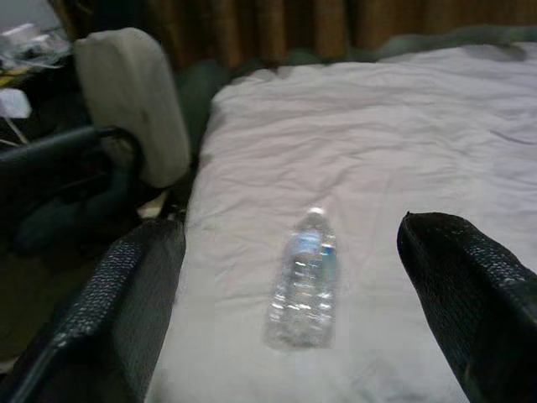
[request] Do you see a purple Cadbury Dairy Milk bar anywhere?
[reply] Nope
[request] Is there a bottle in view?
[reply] Yep
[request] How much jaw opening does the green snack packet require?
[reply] Not in this picture
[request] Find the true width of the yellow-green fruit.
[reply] Yellow-green fruit not found
